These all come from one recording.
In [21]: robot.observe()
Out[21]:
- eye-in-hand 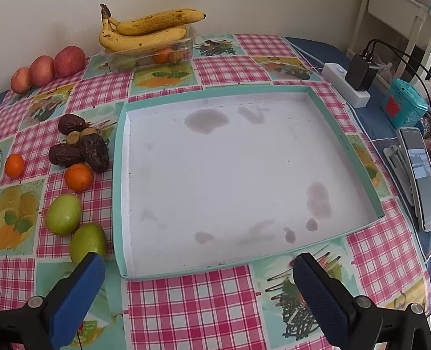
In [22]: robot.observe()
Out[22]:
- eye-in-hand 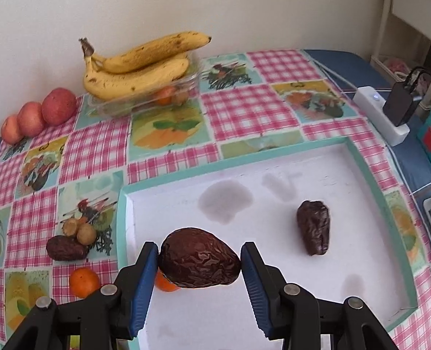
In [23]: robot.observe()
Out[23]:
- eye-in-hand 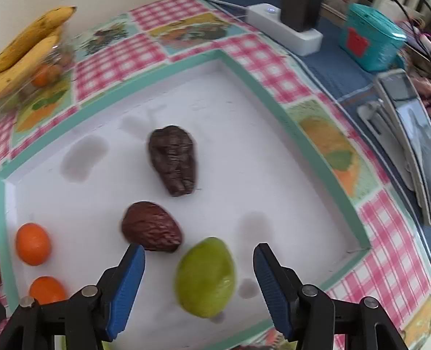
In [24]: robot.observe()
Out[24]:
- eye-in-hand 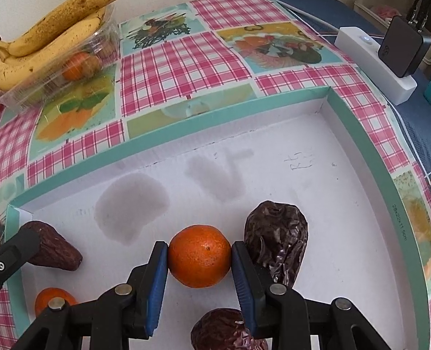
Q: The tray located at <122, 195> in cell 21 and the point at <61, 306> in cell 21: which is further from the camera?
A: The tray located at <122, 195> in cell 21
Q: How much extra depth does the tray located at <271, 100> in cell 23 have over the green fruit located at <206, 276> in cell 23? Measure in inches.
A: About 2.5 inches
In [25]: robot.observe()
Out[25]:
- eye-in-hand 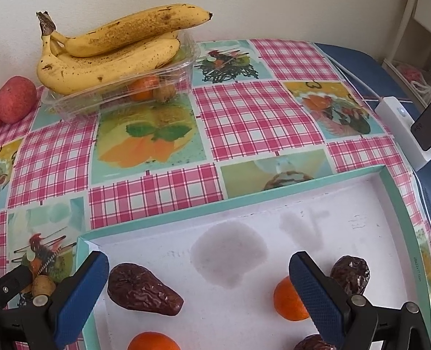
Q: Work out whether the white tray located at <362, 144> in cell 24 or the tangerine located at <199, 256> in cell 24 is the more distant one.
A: The white tray
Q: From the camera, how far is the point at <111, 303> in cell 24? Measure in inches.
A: About 2.5 inches
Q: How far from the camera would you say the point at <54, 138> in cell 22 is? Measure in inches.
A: About 13.9 inches
